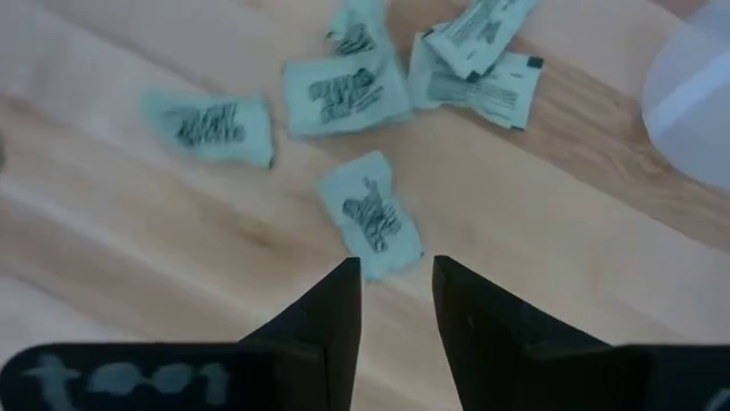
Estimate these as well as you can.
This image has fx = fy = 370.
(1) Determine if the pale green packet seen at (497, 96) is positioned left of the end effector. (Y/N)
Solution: N
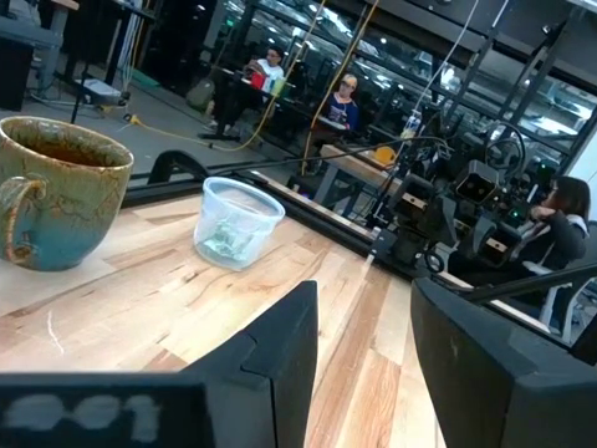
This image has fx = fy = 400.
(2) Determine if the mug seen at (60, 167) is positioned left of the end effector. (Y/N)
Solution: Y
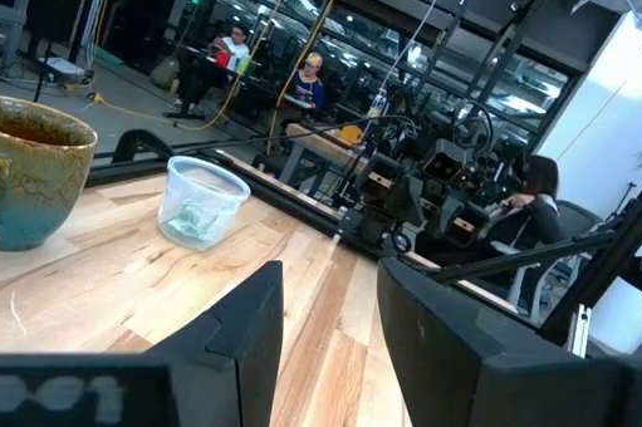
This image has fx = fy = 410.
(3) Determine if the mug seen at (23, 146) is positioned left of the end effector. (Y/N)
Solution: Y
